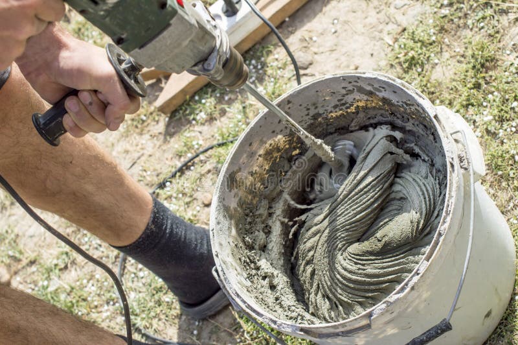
> Find the true width of the metal mixing shaft.
0.3 inches
> how wide the black rubber grip at 52,120 is?
1.6 inches
> I'd like to know the width of the black sock.
3.7 inches
> Next, the distance between the shoe at 205,306 and the black rubber grip at 52,120.
15.7 inches
> Which of the two, the black sock or the metal mixing shaft, is further from the camera?
the black sock
> What's the distance to the shoe from the camera position?
44.5 inches
